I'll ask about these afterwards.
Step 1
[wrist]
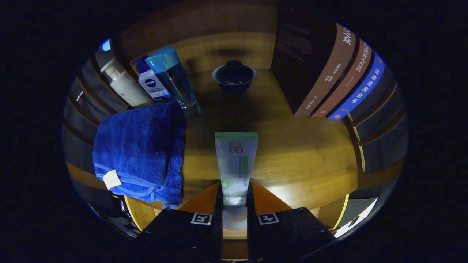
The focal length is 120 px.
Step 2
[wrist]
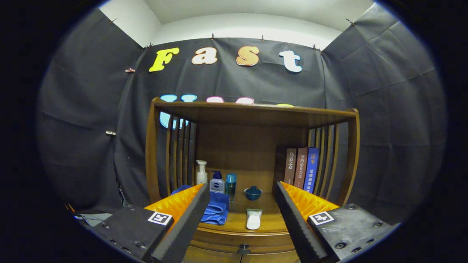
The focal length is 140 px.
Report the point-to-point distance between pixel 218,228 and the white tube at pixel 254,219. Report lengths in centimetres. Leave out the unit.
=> 11.2
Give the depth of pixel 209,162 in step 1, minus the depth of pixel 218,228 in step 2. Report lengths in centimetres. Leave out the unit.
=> -14.1
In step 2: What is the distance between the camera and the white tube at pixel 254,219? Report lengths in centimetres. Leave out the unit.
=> 34.8
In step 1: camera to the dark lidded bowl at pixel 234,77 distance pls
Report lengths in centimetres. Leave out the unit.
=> 17.4
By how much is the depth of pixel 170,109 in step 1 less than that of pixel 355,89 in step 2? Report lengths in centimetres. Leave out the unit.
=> 53.1
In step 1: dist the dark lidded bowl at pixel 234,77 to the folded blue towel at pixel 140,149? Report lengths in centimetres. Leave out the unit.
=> 18.6
